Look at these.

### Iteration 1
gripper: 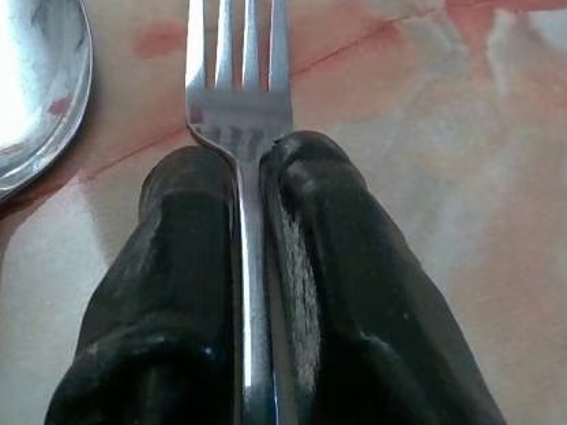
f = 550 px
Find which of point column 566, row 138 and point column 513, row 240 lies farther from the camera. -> Point column 566, row 138.

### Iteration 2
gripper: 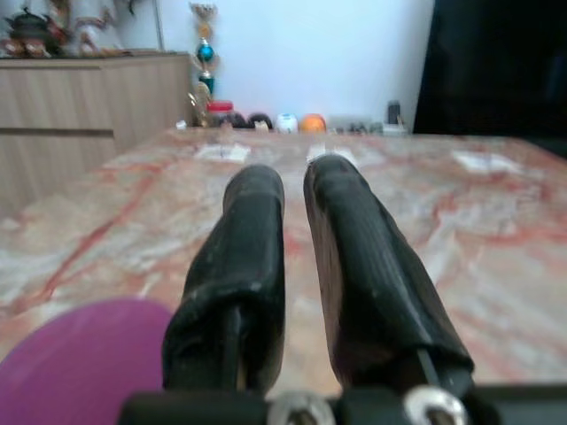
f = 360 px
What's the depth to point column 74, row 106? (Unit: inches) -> Approximately 36.2in.
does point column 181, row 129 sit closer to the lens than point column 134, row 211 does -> Nope.
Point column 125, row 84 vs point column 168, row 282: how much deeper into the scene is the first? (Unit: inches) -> Approximately 24.5in.
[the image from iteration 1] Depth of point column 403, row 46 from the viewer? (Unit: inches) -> Approximately 5.9in.
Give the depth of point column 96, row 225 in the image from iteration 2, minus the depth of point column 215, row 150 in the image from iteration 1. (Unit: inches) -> 12.5in.
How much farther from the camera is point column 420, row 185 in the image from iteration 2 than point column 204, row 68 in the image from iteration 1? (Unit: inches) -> 17.9in.
